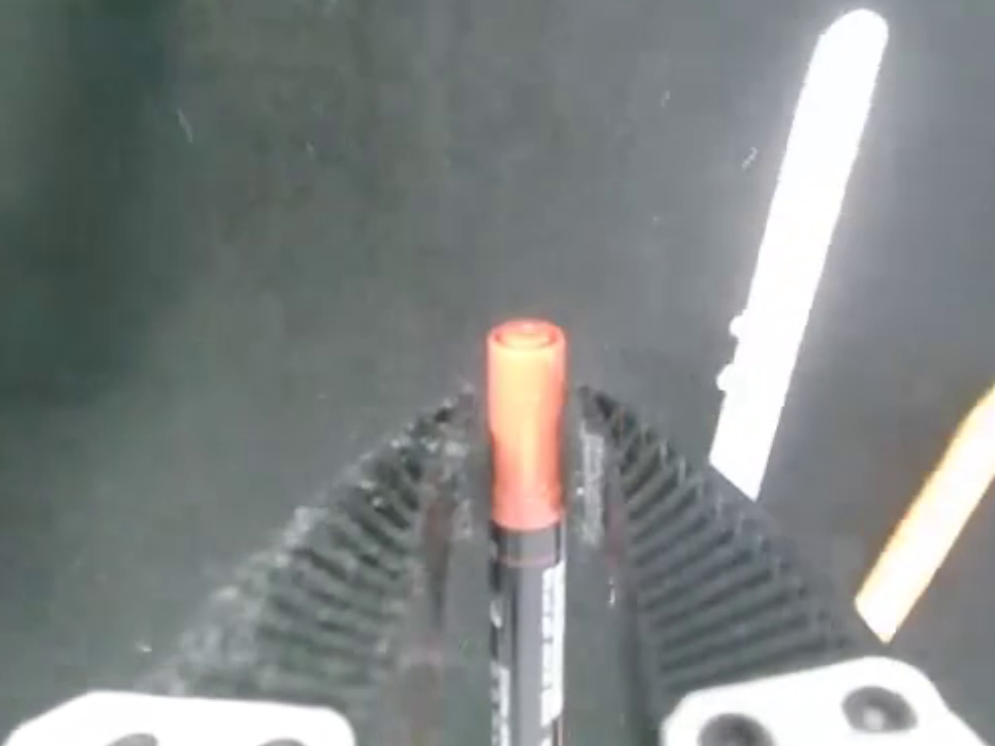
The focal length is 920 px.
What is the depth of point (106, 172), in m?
0.185
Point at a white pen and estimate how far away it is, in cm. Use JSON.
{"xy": [797, 249], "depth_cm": 21.2}
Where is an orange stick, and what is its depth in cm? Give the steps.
Location: (949, 502)
Opposite edges: (923, 484), (971, 514)
Span in pixels = sqrt((971 - 923)^2 + (514 - 484)^2) = 57 px
Actual span: about 1.5 cm
Distance = focal length * actual span / span in pixels = 920 * 1.5 / 57 = 24.2 cm
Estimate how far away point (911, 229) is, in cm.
21.7
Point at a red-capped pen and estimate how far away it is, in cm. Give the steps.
Location: (526, 401)
Opposite edges: (492, 556), (563, 556)
Span in pixels = 563 - 492 = 71 px
Actual span: about 1.0 cm
Distance = focal length * actual span / span in pixels = 920 * 1.0 / 71 = 13.0 cm
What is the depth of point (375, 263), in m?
0.196
